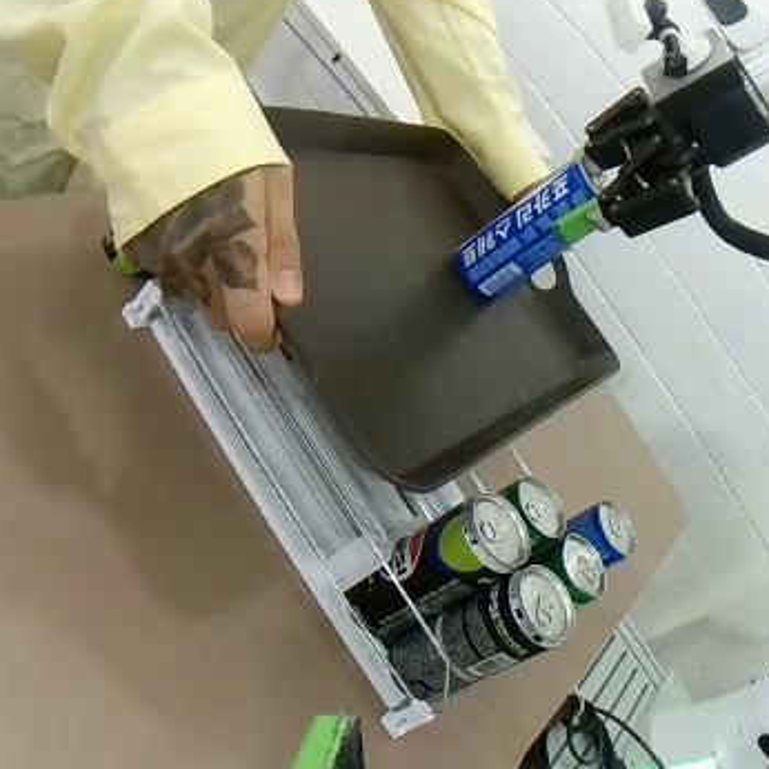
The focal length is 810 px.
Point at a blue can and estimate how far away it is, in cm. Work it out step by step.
Location: (541, 227)
Endpoints: (511, 209), (550, 260)
Size in pixels = √((550 - 511)² + (260 - 209)²) = 64 px
True size ≈ 5.0 cm
Distance from the camera = focal length · true size / size in pixels = 810 · 5.0 / 64 = 63.3 cm
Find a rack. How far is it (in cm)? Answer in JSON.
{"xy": [338, 516], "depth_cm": 61.6}
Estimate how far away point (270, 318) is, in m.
0.405
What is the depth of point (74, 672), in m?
0.415
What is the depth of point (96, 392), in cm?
51.5
